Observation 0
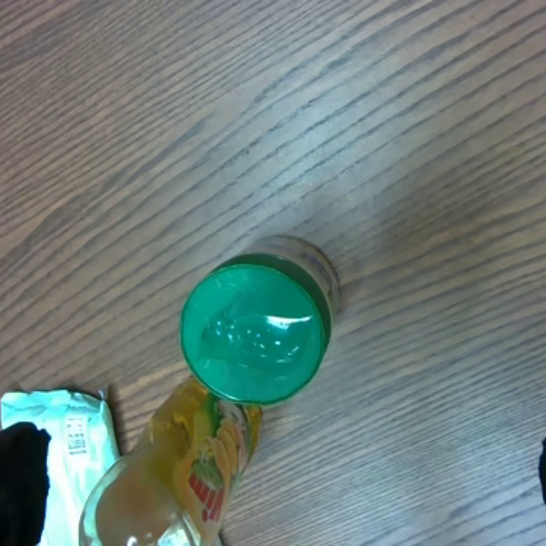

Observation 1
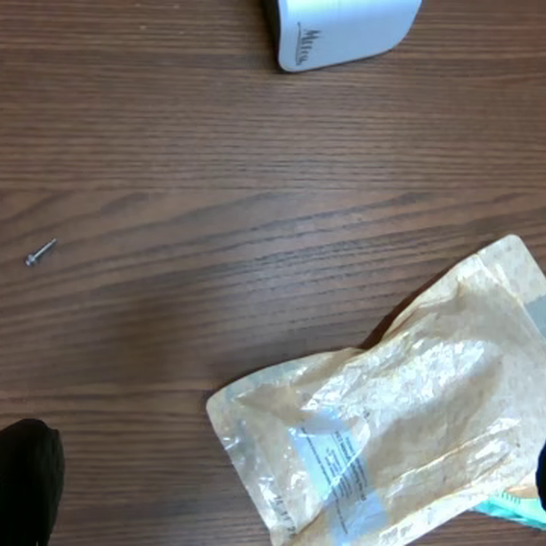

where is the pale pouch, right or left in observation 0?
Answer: left
